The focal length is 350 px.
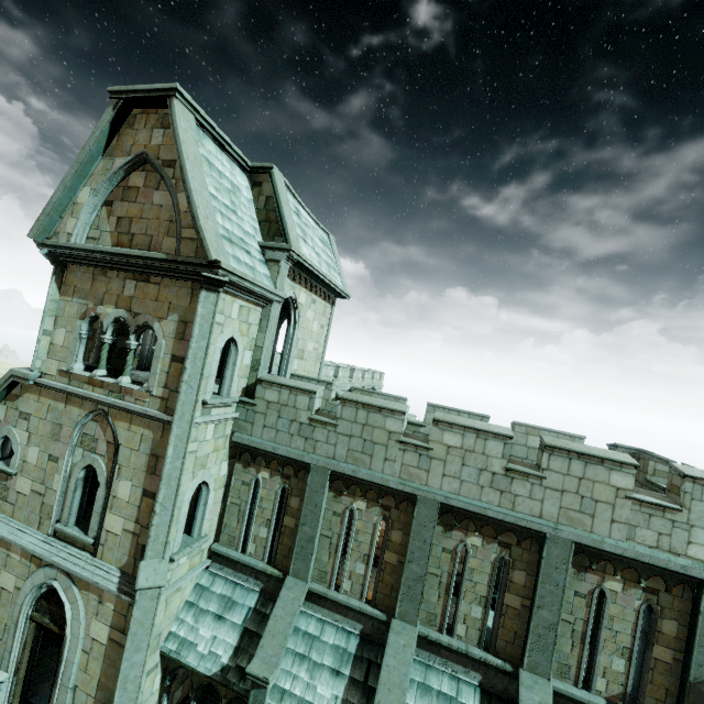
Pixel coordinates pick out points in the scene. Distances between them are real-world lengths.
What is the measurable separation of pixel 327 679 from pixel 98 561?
687 centimetres

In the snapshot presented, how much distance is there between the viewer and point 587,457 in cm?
862

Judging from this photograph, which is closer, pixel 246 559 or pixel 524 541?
pixel 524 541

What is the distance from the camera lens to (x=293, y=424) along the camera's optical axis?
1084cm

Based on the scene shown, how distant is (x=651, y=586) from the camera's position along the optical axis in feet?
27.0

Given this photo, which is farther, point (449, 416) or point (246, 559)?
point (246, 559)

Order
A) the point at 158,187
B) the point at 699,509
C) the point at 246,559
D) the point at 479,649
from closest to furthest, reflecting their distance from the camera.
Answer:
the point at 699,509, the point at 479,649, the point at 158,187, the point at 246,559

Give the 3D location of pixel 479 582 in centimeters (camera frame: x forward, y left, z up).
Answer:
(924, -334, -605)

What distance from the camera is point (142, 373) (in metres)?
15.1

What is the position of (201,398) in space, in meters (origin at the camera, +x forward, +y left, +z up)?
(9.80, 4.18, -1.30)

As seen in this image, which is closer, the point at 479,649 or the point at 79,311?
the point at 479,649

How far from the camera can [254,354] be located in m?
11.8

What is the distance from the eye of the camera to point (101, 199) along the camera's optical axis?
411 inches

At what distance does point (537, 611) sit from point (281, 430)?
8.12 meters

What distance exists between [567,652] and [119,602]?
1127cm

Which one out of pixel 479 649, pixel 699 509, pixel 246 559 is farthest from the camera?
pixel 246 559

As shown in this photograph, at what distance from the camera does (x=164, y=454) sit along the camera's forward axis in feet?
30.6

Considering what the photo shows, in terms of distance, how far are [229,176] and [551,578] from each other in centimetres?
1450

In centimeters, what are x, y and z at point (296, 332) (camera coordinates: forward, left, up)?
(1453, 229, 79)

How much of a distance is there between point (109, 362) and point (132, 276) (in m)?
4.50

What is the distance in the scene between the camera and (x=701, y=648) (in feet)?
25.3

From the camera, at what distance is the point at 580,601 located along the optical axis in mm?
8594

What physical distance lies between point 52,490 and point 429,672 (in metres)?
11.7
